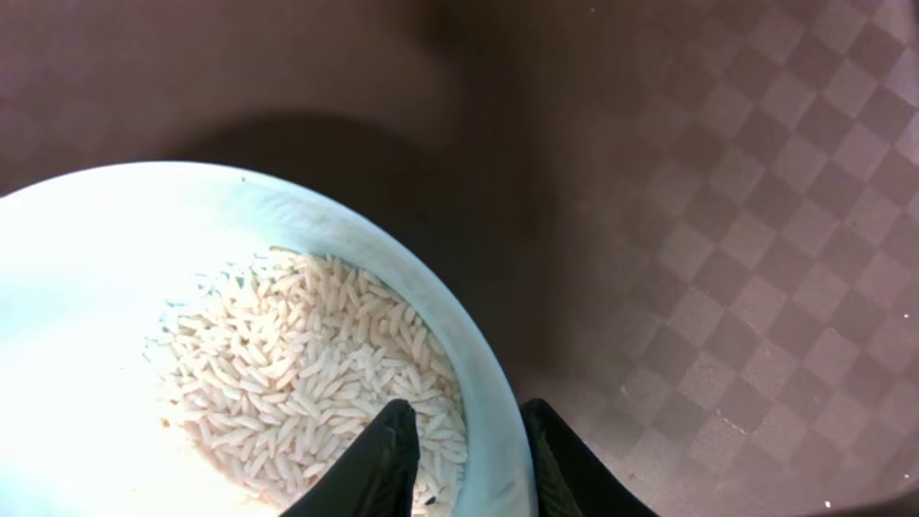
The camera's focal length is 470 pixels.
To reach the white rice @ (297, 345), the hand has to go left.
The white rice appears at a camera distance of 107 millimeters.
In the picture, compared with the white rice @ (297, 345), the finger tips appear lower.
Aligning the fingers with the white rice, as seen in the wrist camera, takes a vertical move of 7 millimeters up.
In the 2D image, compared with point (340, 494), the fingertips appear higher.
